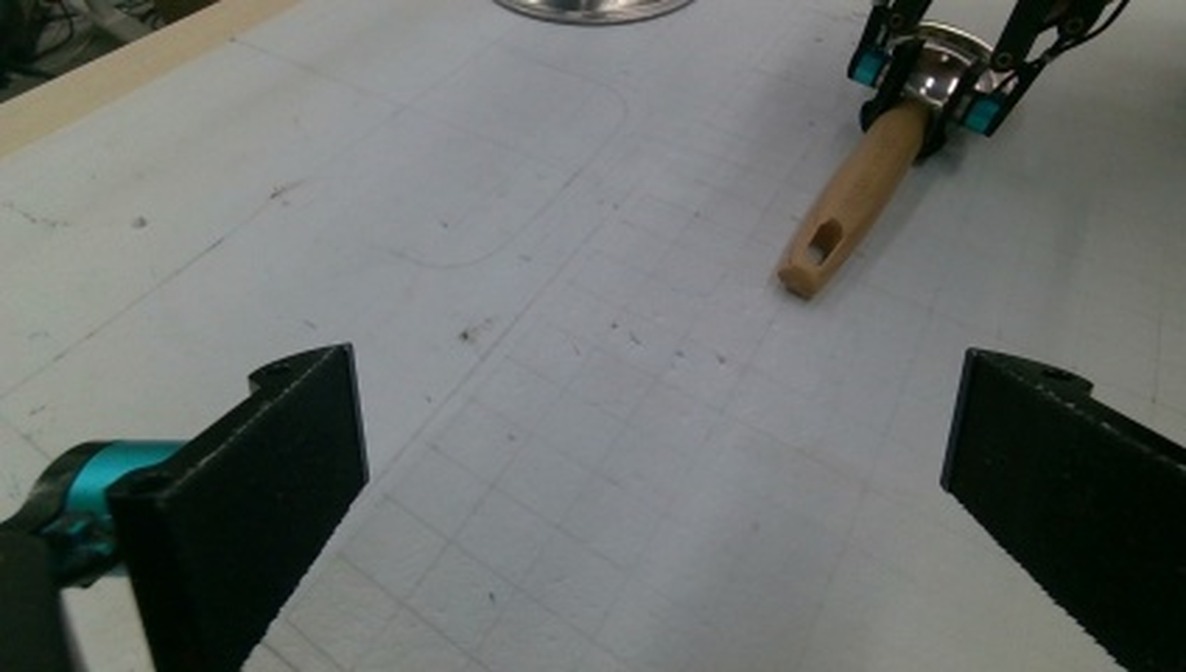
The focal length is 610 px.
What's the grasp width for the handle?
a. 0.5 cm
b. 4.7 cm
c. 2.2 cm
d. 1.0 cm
c
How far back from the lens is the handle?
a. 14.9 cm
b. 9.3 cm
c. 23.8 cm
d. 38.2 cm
c
